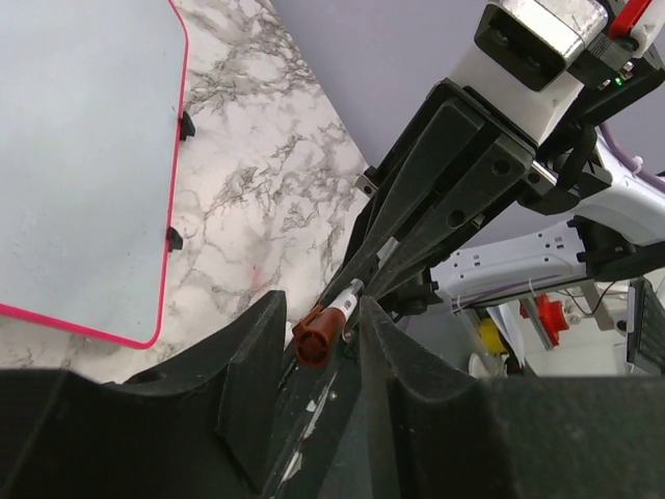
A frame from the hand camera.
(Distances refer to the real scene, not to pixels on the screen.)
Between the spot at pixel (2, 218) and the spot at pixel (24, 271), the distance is 0.034 meters.
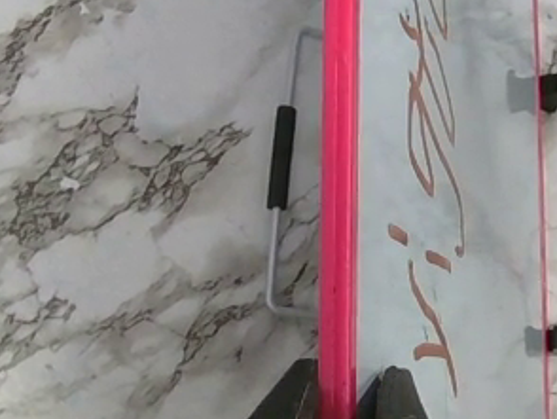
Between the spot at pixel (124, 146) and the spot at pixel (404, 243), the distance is 0.237 meters.
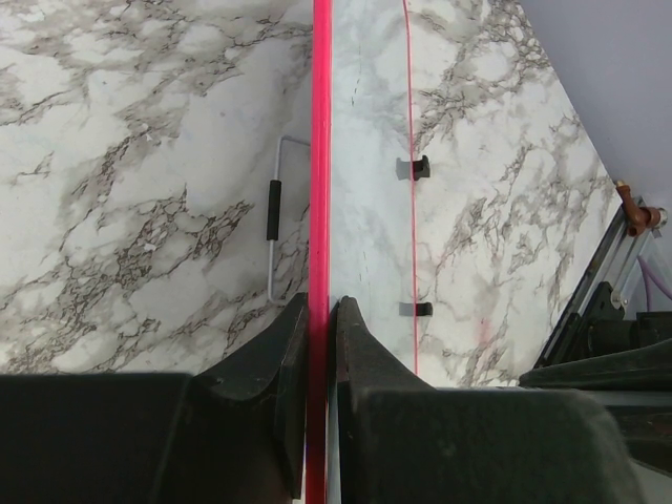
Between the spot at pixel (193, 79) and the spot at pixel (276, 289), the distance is 0.190 meters.
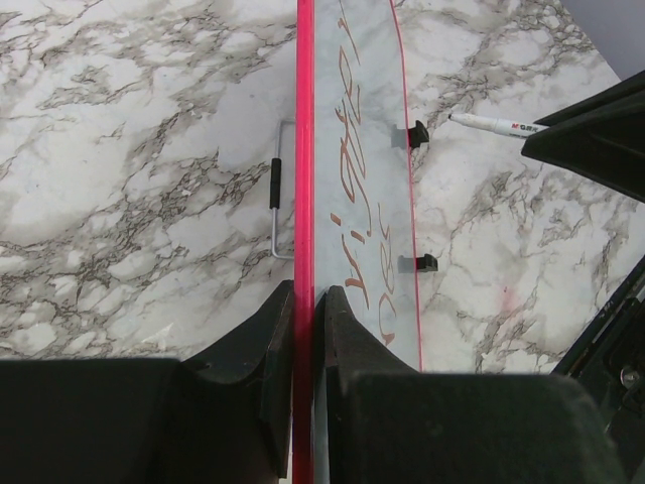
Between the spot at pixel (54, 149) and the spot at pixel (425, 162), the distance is 0.382 meters.
